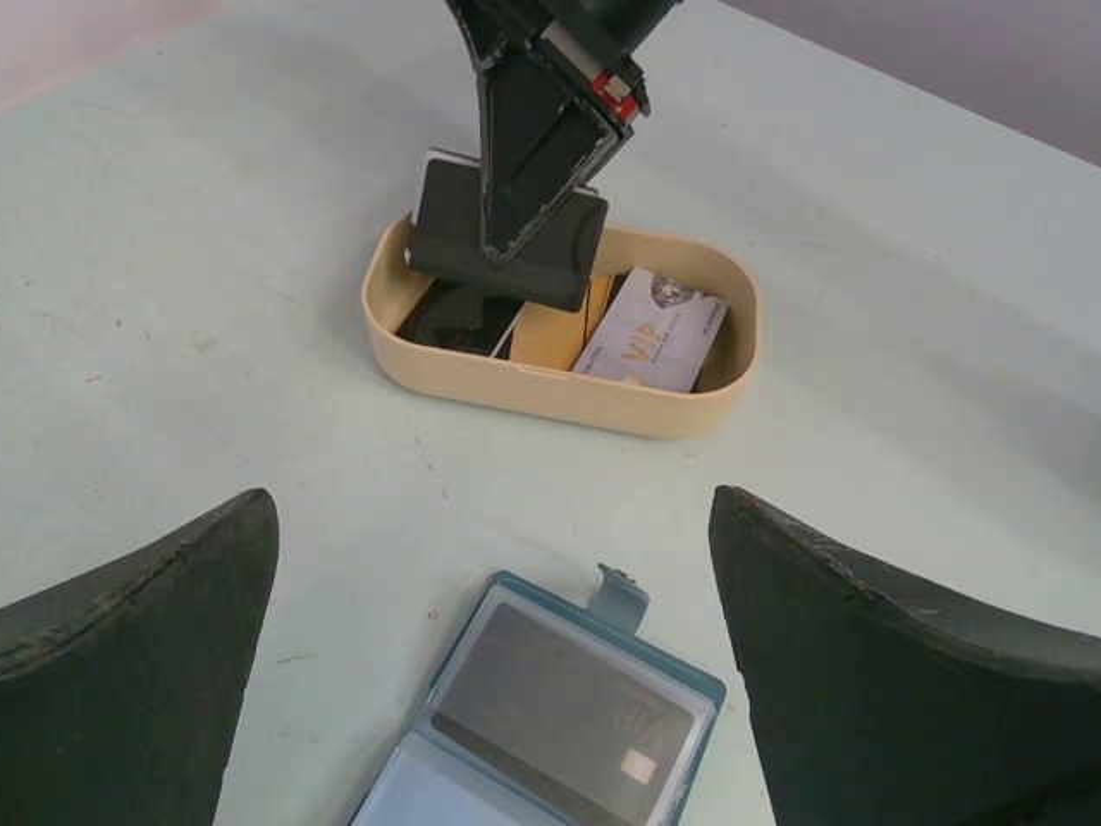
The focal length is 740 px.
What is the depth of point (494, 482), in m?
0.345
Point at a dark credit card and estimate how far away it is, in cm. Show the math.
Pixel: (544, 709)
Opposite edges: (463, 663), (665, 784)
Size in the image = √((665 - 463)² + (784 - 663)²) = 235 px
True size ≈ 8.5 cm
Depth = focal length × true size / size in the image = 740 × 8.5 / 235 = 26.8 cm
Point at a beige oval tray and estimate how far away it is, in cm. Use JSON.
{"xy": [541, 391], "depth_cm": 33.8}
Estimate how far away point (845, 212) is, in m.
0.457
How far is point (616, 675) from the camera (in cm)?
28.0
